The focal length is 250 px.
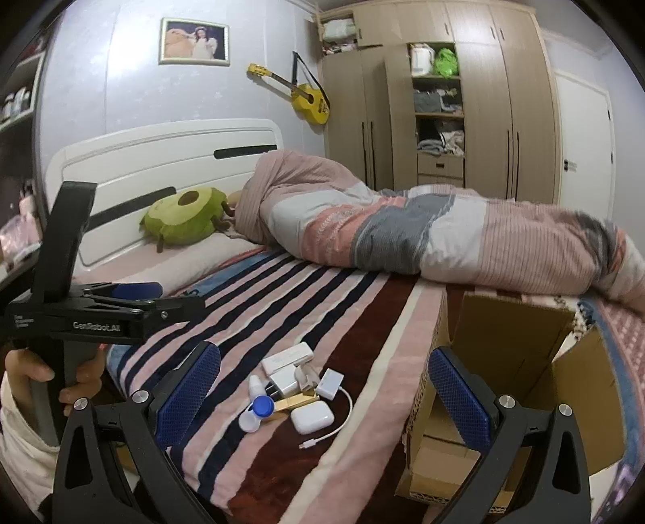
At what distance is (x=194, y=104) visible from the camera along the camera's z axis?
3.310ft

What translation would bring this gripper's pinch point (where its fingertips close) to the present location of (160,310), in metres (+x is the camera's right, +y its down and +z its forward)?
(-0.107, -0.013, 0.008)

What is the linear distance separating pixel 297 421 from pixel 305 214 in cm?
57.8

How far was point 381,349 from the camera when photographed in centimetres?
39.8

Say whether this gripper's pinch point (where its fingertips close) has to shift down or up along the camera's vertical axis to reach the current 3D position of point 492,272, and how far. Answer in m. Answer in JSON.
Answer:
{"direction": "up", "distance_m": 0.042}

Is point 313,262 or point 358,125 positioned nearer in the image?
point 313,262

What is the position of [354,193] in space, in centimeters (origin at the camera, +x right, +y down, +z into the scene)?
(14.1, -35.4, 103.2)

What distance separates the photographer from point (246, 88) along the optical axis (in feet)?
4.192

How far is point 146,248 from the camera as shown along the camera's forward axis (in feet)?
2.619

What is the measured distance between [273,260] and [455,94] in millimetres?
2014

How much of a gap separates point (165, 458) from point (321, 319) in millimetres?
459

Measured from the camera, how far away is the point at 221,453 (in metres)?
0.248

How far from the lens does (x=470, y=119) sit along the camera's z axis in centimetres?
141.1

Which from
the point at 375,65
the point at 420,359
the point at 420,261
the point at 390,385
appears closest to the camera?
the point at 390,385

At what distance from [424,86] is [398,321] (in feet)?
6.930

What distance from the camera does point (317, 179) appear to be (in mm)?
1025

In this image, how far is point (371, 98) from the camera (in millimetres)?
1741

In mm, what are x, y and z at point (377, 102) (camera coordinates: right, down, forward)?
(487, -1492, 1733)

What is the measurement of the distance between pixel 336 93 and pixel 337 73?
8.83 inches

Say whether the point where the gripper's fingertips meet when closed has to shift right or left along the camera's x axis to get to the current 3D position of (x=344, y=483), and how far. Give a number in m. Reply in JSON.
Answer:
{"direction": "right", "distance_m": 0.025}

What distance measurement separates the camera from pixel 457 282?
0.554m

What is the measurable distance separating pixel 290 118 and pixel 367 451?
2.116 metres

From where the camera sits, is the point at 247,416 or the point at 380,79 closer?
the point at 247,416

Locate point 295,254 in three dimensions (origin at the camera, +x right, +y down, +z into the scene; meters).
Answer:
(-0.081, -0.063, 0.775)

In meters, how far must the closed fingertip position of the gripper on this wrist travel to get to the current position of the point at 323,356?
0.291

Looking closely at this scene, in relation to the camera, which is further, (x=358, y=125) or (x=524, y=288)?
(x=358, y=125)

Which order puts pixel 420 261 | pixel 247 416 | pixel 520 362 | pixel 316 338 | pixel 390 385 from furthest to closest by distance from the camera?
pixel 420 261 → pixel 316 338 → pixel 390 385 → pixel 247 416 → pixel 520 362
